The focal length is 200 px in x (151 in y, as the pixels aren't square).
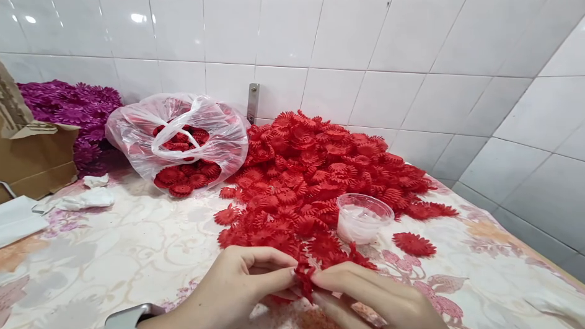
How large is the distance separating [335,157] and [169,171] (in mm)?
337

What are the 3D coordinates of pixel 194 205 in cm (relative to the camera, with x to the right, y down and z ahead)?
(-17.1, 9.4, 33.3)

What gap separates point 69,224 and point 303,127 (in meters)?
0.449

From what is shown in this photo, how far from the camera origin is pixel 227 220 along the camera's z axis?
30.4 centimetres

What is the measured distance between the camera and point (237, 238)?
262 millimetres

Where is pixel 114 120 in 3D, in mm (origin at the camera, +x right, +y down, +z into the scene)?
(-344, -111, 315)

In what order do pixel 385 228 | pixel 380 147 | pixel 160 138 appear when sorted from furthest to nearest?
pixel 380 147 > pixel 385 228 > pixel 160 138

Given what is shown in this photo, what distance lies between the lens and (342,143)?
1.486ft

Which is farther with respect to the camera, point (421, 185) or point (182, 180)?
point (421, 185)

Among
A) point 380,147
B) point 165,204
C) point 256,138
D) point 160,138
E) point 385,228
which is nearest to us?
point 160,138

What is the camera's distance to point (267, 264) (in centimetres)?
22.2

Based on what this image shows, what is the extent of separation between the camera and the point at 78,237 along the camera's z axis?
24.0 centimetres

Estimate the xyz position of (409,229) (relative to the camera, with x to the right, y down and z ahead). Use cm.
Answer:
(18.0, 13.2, 37.5)

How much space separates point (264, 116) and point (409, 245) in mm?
492

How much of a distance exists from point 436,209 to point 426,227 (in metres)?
0.059

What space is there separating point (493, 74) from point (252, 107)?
62.9 centimetres

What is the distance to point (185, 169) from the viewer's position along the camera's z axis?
382 mm

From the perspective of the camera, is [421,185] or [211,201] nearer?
[211,201]

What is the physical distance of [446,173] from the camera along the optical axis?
2.499 ft

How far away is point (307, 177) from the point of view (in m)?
0.406

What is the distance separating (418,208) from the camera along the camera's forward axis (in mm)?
415

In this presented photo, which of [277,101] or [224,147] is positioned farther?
[277,101]

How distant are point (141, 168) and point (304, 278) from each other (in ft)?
1.039
